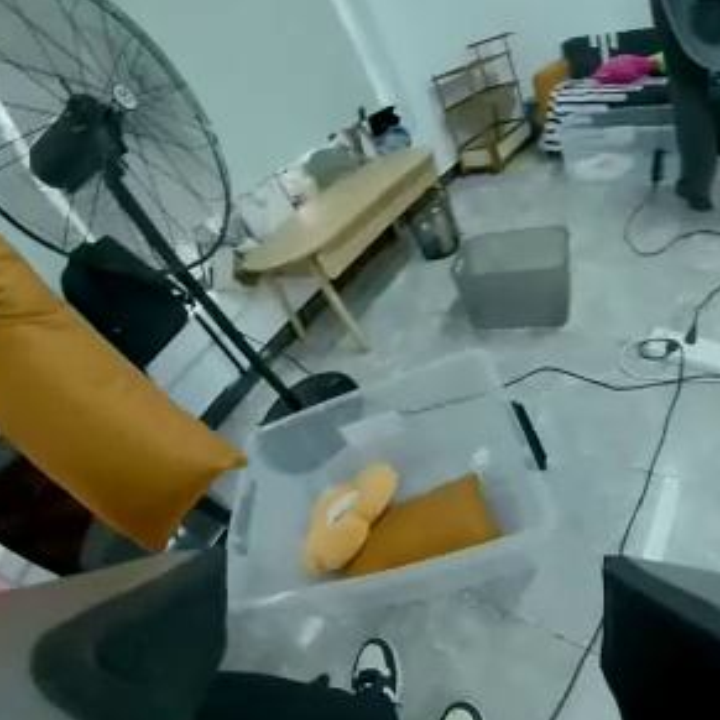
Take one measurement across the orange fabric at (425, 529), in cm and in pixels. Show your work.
Real span: about 29.5 cm
Endpoints: (355, 557), (486, 506)
Span in the image = sqrt((486 - 355)^2 + (557 - 506)^2) = 141 px
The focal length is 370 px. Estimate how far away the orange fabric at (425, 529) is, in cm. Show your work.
Distance = focal length * real span / span in the image = 370 * 29.5 / 141 = 77.4 cm
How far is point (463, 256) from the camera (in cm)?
121.0
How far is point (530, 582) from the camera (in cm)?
67.4
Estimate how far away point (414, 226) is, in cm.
159.9
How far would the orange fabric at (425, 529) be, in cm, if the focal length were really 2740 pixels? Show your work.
Distance = focal length * real span / span in the image = 2740 * 29.5 / 141 = 573.3 cm
